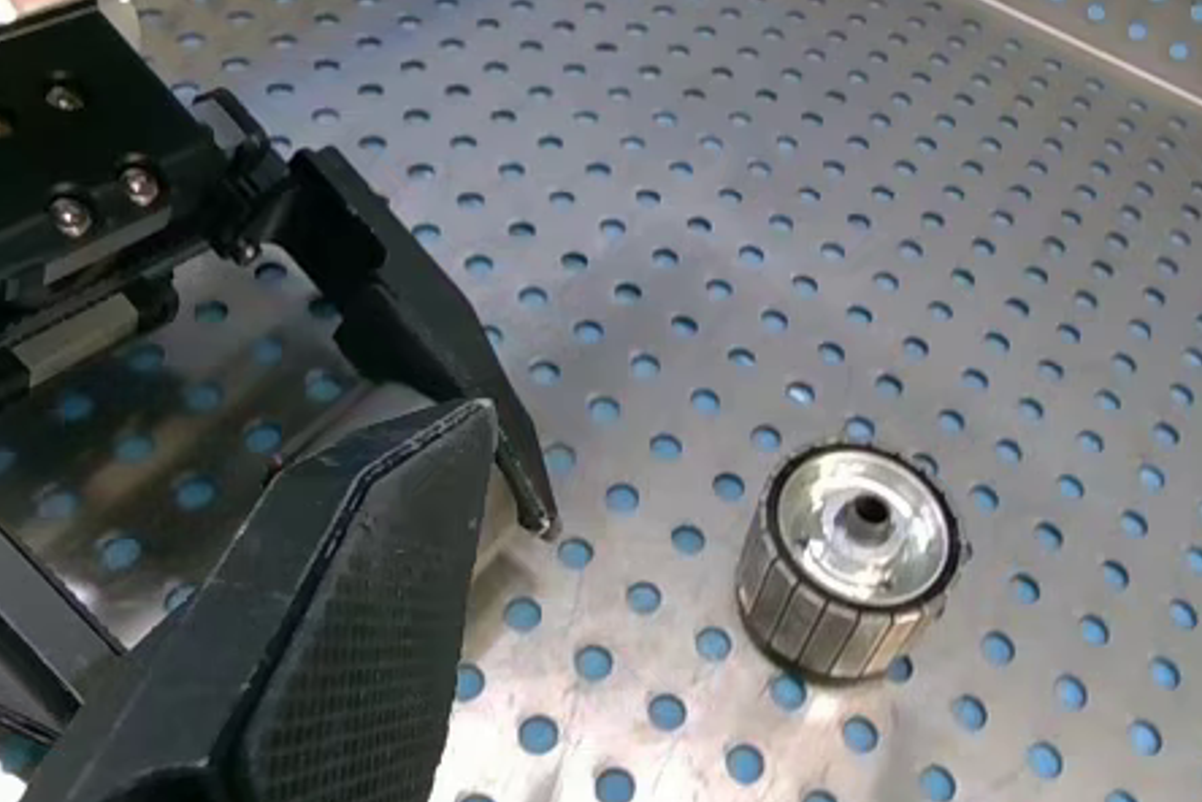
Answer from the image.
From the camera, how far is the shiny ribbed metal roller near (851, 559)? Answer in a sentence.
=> The z-distance from the camera to the shiny ribbed metal roller near (851, 559) is 18.0 centimetres.
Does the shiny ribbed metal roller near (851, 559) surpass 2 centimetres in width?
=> yes
